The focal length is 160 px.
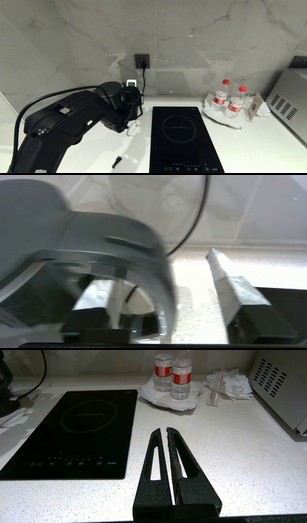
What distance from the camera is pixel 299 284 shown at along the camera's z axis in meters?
0.30

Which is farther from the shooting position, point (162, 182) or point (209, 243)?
point (209, 243)

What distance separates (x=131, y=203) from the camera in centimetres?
27.4

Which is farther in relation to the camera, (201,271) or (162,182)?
(201,271)

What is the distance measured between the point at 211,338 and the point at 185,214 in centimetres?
21.6

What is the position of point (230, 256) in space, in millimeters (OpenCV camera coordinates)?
(164, -18, 333)

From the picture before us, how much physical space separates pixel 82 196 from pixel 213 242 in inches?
10.35

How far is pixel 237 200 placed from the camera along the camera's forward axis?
0.822 feet

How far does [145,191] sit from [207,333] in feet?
0.84

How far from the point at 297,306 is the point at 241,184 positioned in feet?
0.77

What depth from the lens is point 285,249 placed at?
313 mm

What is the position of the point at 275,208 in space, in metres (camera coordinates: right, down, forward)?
(0.201, -0.093, 0.253)

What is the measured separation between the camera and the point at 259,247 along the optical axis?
317 millimetres

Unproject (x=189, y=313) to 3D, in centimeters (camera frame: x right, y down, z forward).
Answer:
(6.6, 8.8, 28.3)

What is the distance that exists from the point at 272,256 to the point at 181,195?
0.23 meters

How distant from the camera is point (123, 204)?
277 millimetres

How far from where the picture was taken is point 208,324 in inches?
10.58

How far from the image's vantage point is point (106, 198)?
0.27 metres

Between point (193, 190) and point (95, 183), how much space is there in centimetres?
16.1

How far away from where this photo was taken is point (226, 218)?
0.28 m

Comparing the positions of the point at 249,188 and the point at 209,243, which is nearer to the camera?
the point at 249,188
